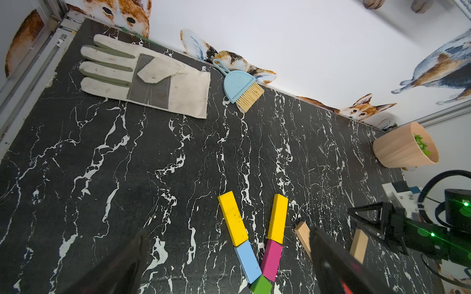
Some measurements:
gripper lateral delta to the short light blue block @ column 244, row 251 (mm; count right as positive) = 26
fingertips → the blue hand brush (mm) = 394
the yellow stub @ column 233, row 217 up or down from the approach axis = down
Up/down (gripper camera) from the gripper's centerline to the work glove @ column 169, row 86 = up
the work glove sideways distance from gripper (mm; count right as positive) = -136
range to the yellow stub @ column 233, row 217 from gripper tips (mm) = 234
